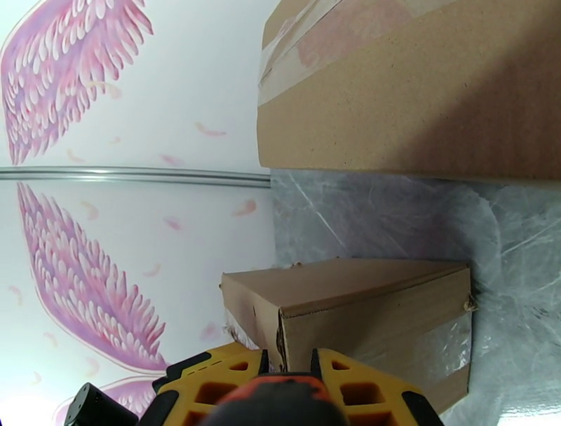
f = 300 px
- What's the camera's distance to the spot at pixel (298, 314) in cm?
- 14.3 centimetres
- What's the camera's distance to the spot at pixel (127, 387) in cm?
- 55.0 centimetres
- What's the camera's distance to the spot at pixel (467, 225) in cm?
- 22.1 centimetres
- What's the camera's distance to the spot at pixel (76, 256) in cm?
- 61.4 centimetres
